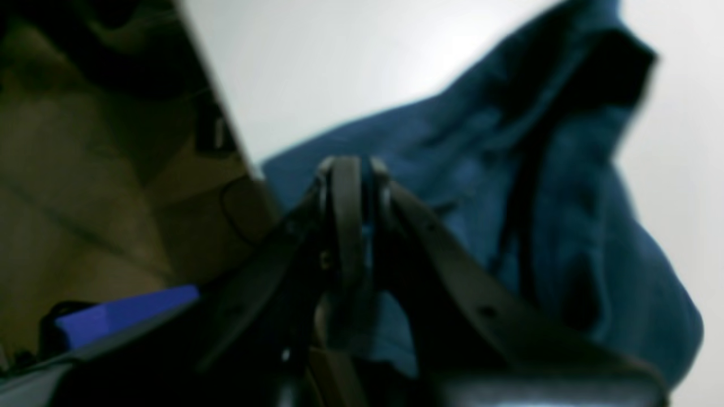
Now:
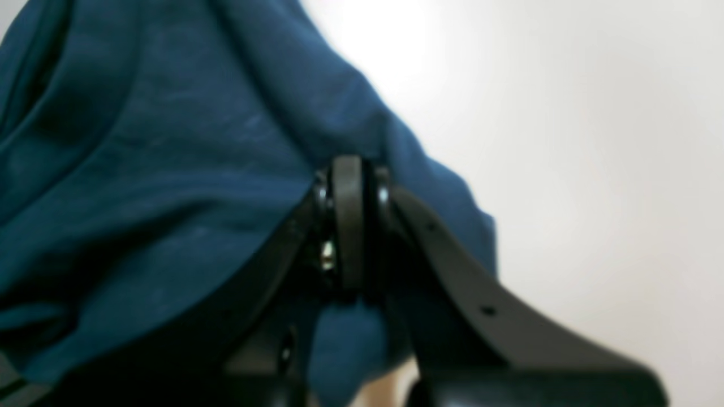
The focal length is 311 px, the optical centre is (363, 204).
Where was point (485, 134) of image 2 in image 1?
[674, 241]
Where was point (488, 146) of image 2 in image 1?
[675, 250]
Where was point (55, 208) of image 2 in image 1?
hidden
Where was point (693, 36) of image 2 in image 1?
out of view
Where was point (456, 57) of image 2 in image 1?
[662, 182]
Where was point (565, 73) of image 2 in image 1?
out of view
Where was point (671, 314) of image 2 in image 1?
out of view
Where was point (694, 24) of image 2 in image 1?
out of view
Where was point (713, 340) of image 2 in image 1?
out of view
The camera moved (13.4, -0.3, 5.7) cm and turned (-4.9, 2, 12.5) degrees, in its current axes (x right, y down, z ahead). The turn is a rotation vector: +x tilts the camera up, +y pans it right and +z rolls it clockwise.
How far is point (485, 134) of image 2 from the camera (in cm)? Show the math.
Same point in image 1: (674, 241)
Lens distortion: small
Without the rotation = (674, 241) rotated by (4.9, -2, -12.5) degrees = (652, 149)
Parallax in x = 652 - 485 = 167 px
Pixels from centre = 652 - 363 = 289 px
Depth = (focal length * move right - pixels from centre * move ahead) / parallax = (311 * 13.4 - 289 * 5.7) / 167 = (4167.4 - 1647.3) / 167 = 2520.1 / 167 = 15.1 cm
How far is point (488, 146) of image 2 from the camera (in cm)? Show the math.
Same point in image 1: (675, 250)
Lens distortion: small
Without the rotation = (675, 250) rotated by (4.9, -2, -12.5) degrees = (654, 157)
Parallax in x = 654 - 488 = 166 px
Pixels from centre = 654 - 363 = 291 px
Depth = (focal length * move right - pixels from centre * move ahead) / parallax = (311 * 13.4 - 291 * 5.7) / 166 = (4167.4 - 1658.7) / 166 = 2508.7 / 166 = 15.1 cm
